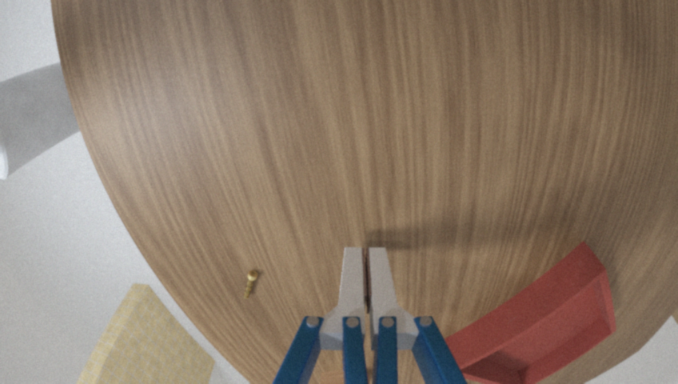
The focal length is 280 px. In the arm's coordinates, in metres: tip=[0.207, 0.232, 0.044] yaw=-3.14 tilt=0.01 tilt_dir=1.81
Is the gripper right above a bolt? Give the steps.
Bolt: at (250, 282)
Spot straight below the gripper: (363, 242)
Gap right in the picture: about -0.071 m
Gap up in the picture: about -0.034 m
Picture right, in the arm's axes = (cos(yaw), sin(yaw)) = (cos(-3.14), sin(-3.14)) = (-1.000, -0.002)
Picture up, in the arm's axes = (-sin(yaw), cos(yaw)) = (0.002, -1.000)
Move = gap right * picture right + gap up * picture up = -0.071 * (-1.000, -0.002) + (-0.034) * (0.002, -1.000) = (0.071, 0.034) m
New position = tip + move = (0.207, 0.232) + (0.071, 0.034) = (0.278, 0.266) m
Length of the move = sqrt(0.071^2 + 0.034^2) = 0.079 m
Lined up (within 0.02 m)? 0.079 >= 0.02, so no
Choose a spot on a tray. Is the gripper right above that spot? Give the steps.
Tray: at (548, 338)
Spot straight below the gripper: (363, 242)
Gap right in the picture: about 0.223 m
Gap up in the picture: about -0.151 m
Picture right, in the arm's axes = (cos(yaw), sin(yaw)) = (cos(-3.14), sin(-3.14)) = (-1.000, -0.002)
Picture up, in the arm's axes = (-sin(yaw), cos(yaw)) = (0.002, -1.000)
Move = gap right * picture right + gap up * picture up = 0.223 * (-1.000, -0.002) + (-0.151) * (0.002, -1.000) = (-0.223, 0.151) m
New position = tip + move = (0.207, 0.232) + (-0.223, 0.151) = (-0.016, 0.383) m
Length of the move = sqrt((-0.223)^2 + 0.151^2) = 0.269 m
Lined up (within 0.02 m)? 0.269 >= 0.02, so no
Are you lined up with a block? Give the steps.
Block: at (333, 378)
Spot straight below the gripper: (363, 242)
Gap right in the picture: about -0.018 m
Gap up in the picture: about -0.180 m
Picture right, in the arm's axes = (cos(yaw), sin(yaw)) = (cos(-3.14), sin(-3.14)) = (-1.000, -0.002)
Picture up, in the arm's axes = (-sin(yaw), cos(yaw)) = (0.002, -1.000)
Move = gap right * picture right + gap up * picture up = -0.018 * (-1.000, -0.002) + (-0.180) * (0.002, -1.000) = (0.018, 0.180) m
New position = tip + move = (0.207, 0.232) + (0.018, 0.180) = (0.225, 0.412) m
Length of the move = sqrt(0.018^2 + 0.180^2) = 0.181 m
Lined up (within 0.02 m)? 0.181 >= 0.02, so no
